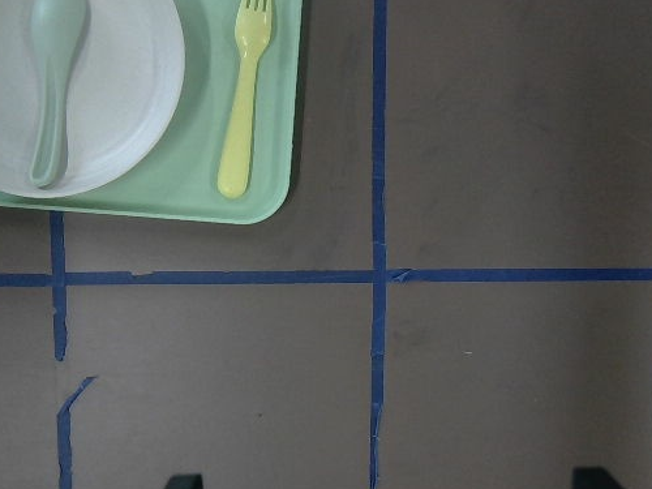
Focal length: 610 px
Question: Say the depth of the spot at (x=514, y=346). [cm] Just the number.
Answer: 48.8

Question: distance the spot at (x=514, y=346) and the spot at (x=334, y=260)
[cm] Just the number.
Answer: 16.3

Question: From this vantage point, how far off is the spot at (x=241, y=65)? [cm] Just the number.
Answer: 45.8

Question: depth of the spot at (x=179, y=132)
[cm] Just the number.
Answer: 46.4

Question: Let me know the depth of the spot at (x=342, y=340). [cm] Just the number.
Answer: 48.0

Question: What's the camera's distance to the spot at (x=513, y=243)? [cm] Just the number.
Answer: 48.2

